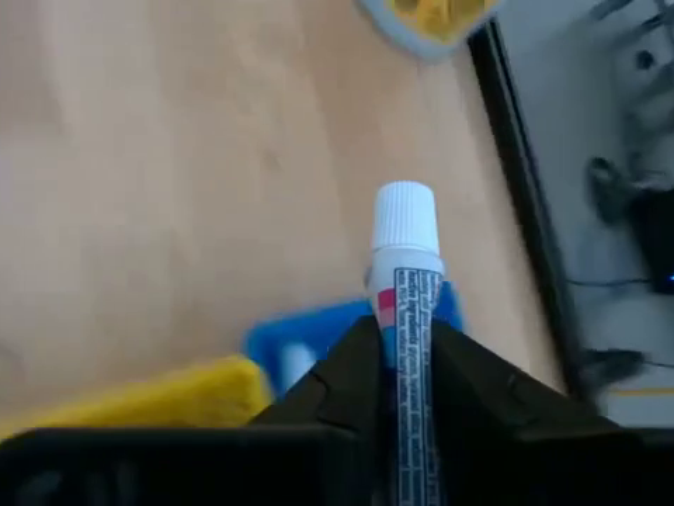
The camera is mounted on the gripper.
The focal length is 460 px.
**From the camera's viewpoint, is the spot at pixel (49, 236) closer in than the spot at pixel (476, 305)? Format: JSON**
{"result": true}

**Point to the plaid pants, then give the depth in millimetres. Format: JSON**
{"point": null, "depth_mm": null}

**Where in the image do you see a white cap, and how far from the camera (in millimetres)? Format: JSON**
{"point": [403, 219], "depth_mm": 102}

**How far does the spot at pixel (68, 138) lie from the point of view of this shot in millimetres? No need to be exact. Format: JSON**
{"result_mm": 213}

